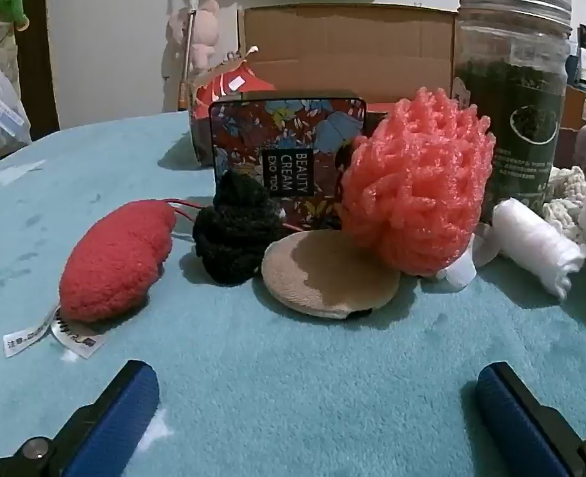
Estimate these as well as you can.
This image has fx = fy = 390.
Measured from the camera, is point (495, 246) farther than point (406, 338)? Yes
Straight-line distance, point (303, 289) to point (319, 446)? 0.060 metres
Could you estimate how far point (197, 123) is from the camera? About 0.268 metres from the camera.
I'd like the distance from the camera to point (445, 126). I'd say 0.125 metres.
